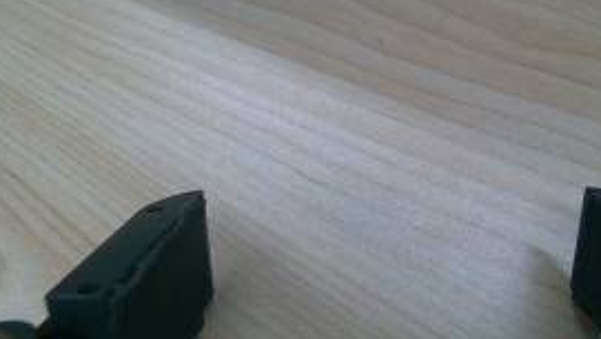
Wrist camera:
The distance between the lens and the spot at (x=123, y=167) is 12.6 centimetres.
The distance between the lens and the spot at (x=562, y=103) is 12.4 centimetres.
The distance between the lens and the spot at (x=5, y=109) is 13.9 centimetres.
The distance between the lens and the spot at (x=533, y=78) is 12.9 centimetres.
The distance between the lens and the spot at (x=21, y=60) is 14.7 centimetres.
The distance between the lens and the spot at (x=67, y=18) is 15.5 centimetres.
